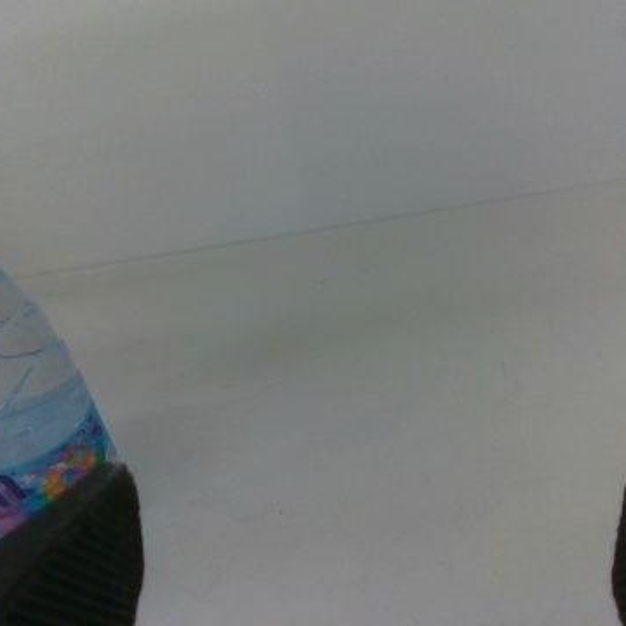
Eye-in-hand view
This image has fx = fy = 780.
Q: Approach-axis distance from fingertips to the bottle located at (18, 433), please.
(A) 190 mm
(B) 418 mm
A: (A) 190 mm
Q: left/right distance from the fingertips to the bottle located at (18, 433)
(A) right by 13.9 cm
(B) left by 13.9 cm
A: (B) left by 13.9 cm
